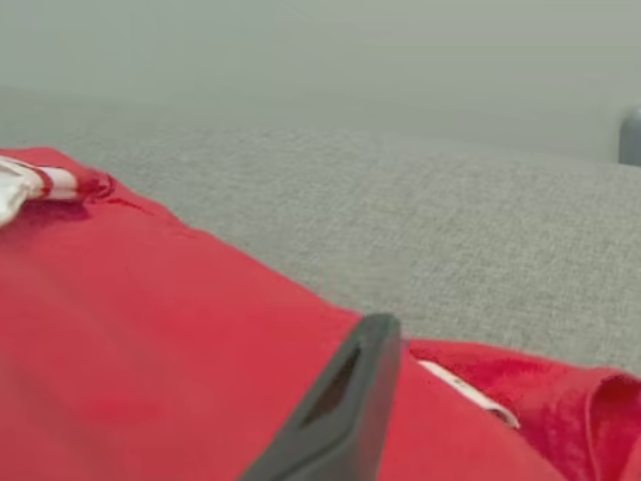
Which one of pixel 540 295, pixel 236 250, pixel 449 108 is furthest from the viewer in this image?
pixel 449 108

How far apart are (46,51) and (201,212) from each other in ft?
2.13

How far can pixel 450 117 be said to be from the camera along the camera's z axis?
24.18 inches

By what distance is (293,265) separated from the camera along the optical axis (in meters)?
0.25

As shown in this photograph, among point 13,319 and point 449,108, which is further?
point 449,108

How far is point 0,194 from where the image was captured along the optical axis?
0.921 feet

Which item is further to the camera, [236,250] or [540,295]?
[236,250]

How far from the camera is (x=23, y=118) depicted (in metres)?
0.41

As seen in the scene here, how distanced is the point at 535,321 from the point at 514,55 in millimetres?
394

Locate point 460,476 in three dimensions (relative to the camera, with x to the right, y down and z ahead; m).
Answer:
(0.024, 0.043, 0.122)

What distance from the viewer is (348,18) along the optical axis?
0.61 metres

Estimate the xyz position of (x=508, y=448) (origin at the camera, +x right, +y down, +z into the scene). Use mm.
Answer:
(35, 40, 126)

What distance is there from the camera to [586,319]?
0.20 metres

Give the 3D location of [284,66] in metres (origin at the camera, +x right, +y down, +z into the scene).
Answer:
(-0.029, -0.160, 0.690)

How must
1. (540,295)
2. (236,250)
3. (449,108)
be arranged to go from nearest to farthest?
(540,295) → (236,250) → (449,108)

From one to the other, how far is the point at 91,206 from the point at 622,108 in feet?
1.31

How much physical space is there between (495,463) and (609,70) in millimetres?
458

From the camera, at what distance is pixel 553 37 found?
51.5 centimetres

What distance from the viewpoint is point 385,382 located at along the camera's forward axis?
9.6 cm

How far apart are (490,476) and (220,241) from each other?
153 mm

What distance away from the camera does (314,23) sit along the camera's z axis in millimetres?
638

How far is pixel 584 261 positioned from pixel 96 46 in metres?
0.70
